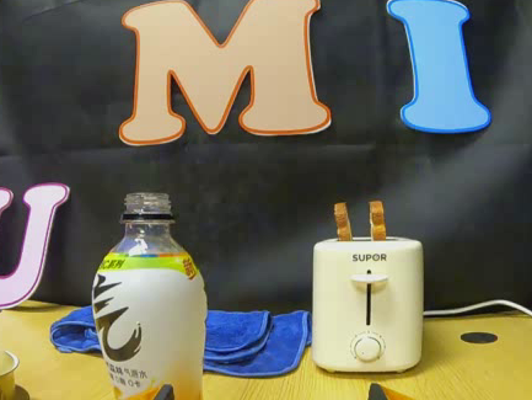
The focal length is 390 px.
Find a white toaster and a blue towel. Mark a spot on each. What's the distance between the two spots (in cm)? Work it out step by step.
White toaster: at (367, 272), depth ~ 38.0 cm
Blue towel: at (258, 344), depth ~ 49.8 cm
Gap across the image ~ 17.1 cm
Depth gap = 49.8 - 38.0 = 11.8 cm
Straight-line distance = sqrt(gap across the image**2 + depth gap**2) = sqrt(17.1**2 + 11.8**2) = 20.8 cm
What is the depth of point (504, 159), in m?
0.558
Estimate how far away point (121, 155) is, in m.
0.656
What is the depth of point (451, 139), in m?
0.583
